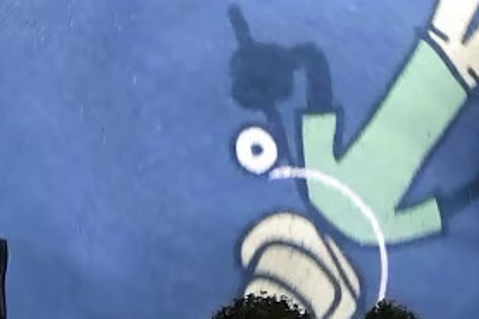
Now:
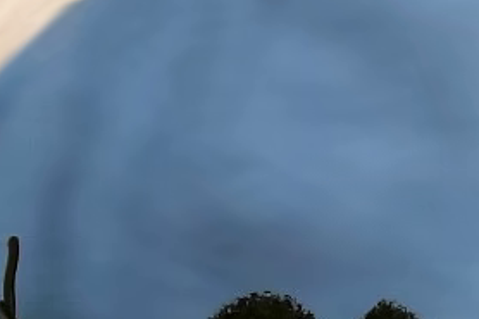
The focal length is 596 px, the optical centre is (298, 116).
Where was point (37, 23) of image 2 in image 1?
out of view
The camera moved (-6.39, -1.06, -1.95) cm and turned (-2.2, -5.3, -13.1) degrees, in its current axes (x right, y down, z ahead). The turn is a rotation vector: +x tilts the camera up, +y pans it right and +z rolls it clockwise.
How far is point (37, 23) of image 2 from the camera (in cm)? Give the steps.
Same point in image 1: out of view, so can't triangulate
Depth by eye: about 13.7 cm
